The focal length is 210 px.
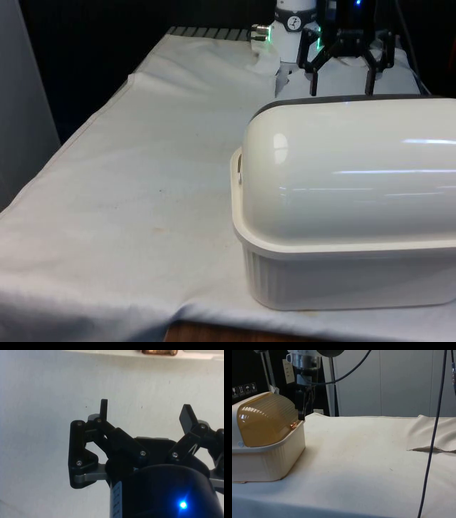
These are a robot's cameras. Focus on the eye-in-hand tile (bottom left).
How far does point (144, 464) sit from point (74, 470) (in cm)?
4.7

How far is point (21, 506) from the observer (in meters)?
0.581

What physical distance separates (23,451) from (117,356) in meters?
0.299

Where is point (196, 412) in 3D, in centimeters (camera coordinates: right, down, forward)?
(17.9, -5.4, 45.6)

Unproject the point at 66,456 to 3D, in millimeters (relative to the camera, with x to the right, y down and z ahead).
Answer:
(-109, 46, 505)

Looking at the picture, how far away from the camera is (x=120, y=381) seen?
16.54 inches

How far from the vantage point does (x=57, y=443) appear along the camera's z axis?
1.596 feet

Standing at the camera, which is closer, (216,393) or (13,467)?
(216,393)

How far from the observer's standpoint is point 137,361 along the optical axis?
1.322ft

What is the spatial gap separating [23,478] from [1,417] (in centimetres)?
16.8

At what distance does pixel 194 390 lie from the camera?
1.420 feet

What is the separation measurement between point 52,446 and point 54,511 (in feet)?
0.694

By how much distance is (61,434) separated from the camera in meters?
0.475

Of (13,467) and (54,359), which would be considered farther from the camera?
(13,467)

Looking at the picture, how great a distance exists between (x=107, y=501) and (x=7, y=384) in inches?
14.59

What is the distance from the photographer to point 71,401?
438 mm

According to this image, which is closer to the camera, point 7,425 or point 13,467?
point 7,425

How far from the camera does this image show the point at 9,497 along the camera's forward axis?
0.564 m

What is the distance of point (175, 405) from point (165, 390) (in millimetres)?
42

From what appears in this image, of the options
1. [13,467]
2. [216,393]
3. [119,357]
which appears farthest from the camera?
[13,467]

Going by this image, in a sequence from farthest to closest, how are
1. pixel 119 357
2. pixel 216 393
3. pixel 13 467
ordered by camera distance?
pixel 13 467, pixel 216 393, pixel 119 357

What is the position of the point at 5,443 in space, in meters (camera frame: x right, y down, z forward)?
(-0.242, 0.014, 0.484)

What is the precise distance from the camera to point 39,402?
438 mm
